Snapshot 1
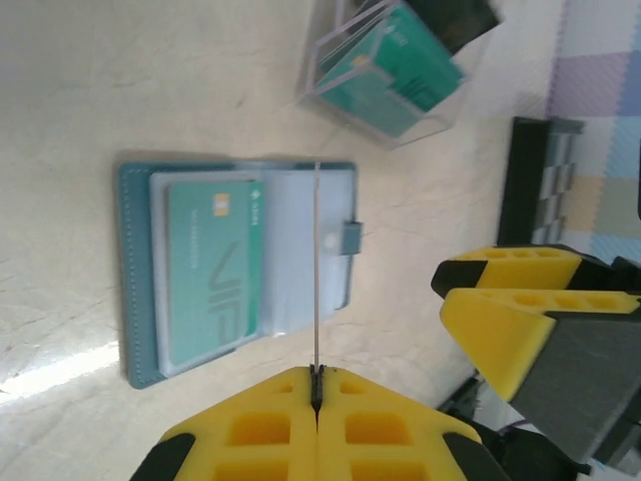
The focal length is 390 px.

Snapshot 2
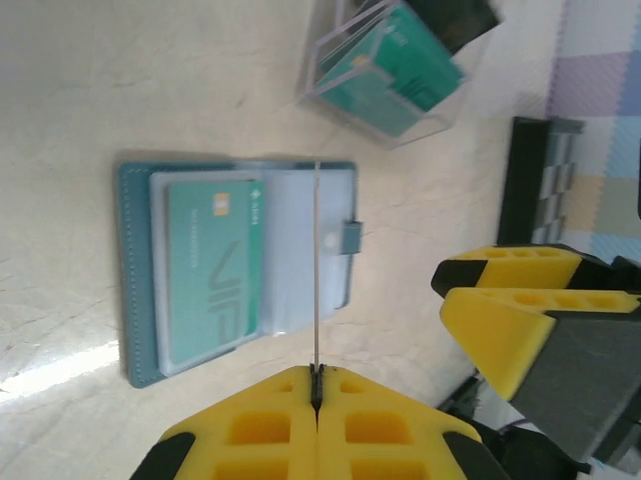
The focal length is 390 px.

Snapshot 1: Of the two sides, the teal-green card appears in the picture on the left.
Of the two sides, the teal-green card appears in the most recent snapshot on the left.
